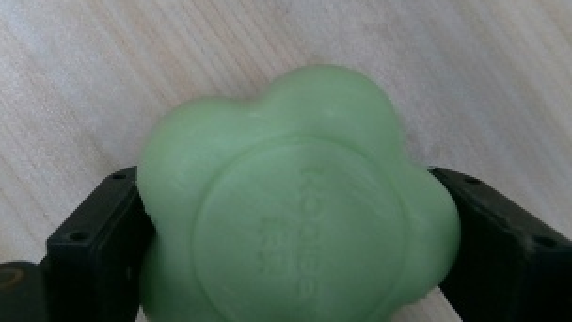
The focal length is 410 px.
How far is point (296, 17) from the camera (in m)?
0.102
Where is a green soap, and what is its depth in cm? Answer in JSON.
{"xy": [307, 223], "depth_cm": 6.6}
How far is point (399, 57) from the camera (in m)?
0.105
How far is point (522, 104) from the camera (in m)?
0.108
